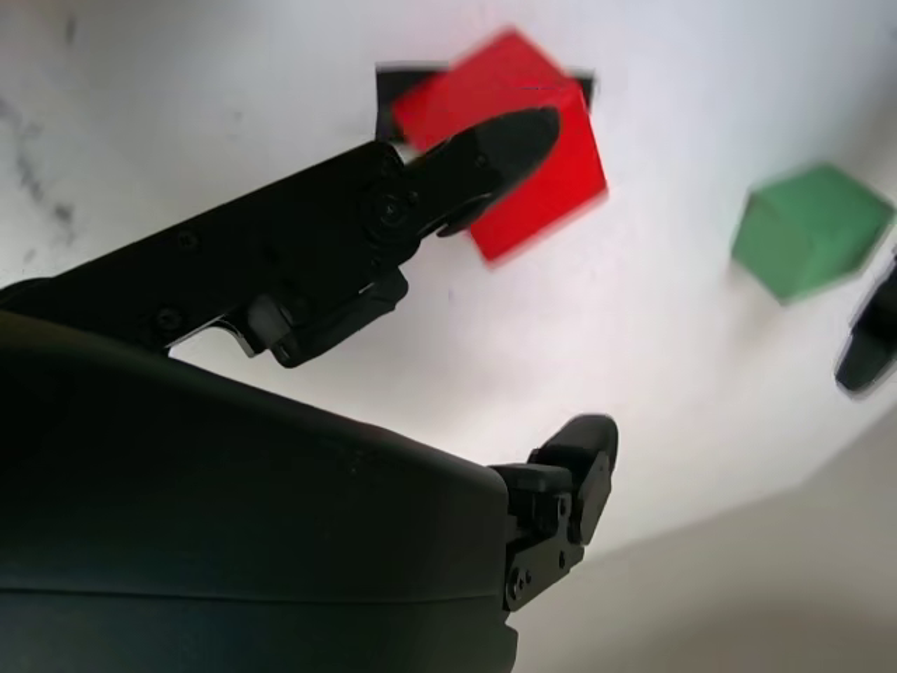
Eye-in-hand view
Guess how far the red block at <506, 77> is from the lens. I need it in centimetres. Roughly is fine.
Around 17 cm.
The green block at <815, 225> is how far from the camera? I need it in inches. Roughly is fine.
Around 10 in.
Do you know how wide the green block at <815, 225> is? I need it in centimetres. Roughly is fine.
Around 7 cm.
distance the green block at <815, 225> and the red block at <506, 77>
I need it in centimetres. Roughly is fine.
Around 19 cm.
